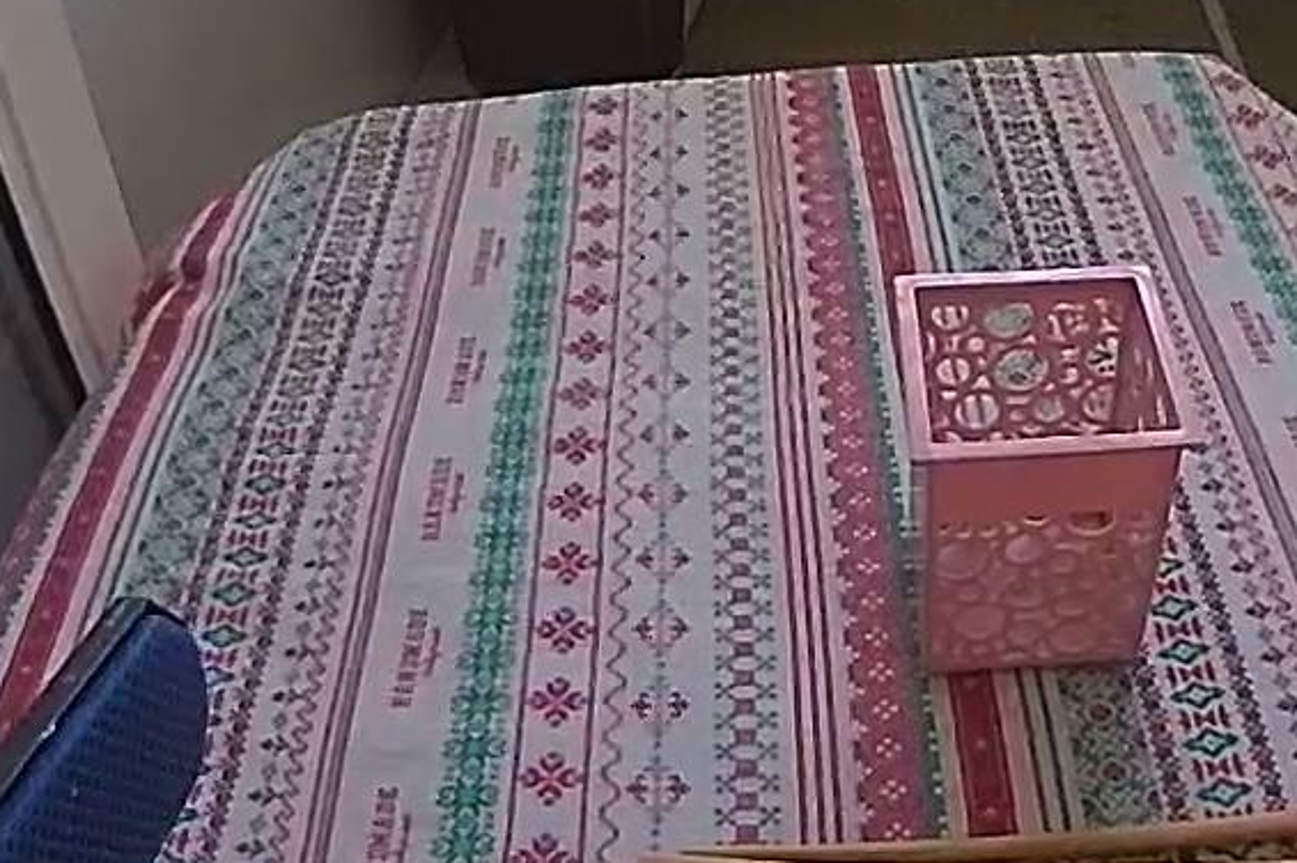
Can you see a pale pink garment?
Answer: No
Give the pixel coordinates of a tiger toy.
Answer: Can't see any tiger toy
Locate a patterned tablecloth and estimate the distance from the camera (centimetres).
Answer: (x=421, y=561), 46 cm
